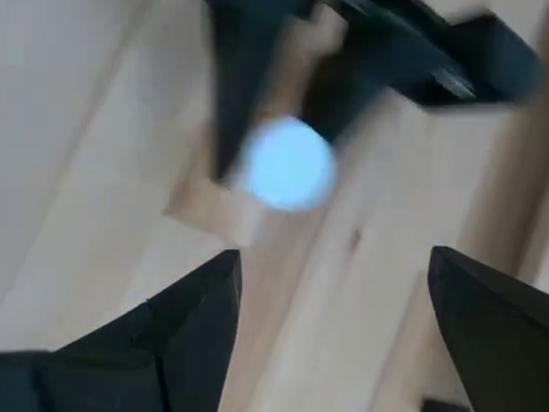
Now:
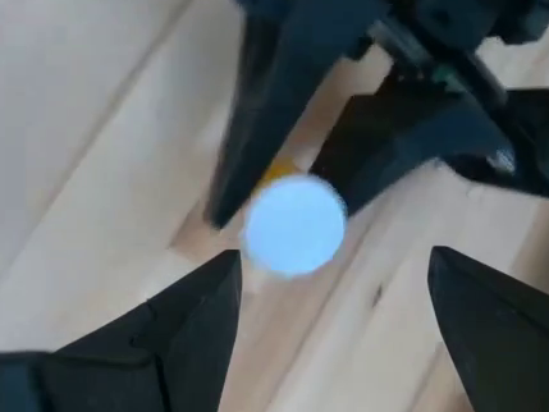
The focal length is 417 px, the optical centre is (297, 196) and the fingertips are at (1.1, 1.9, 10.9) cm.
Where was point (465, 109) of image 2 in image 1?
[410, 40]
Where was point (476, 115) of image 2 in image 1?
[421, 44]
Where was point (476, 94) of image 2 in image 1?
[417, 25]
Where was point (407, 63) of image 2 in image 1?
[353, 11]
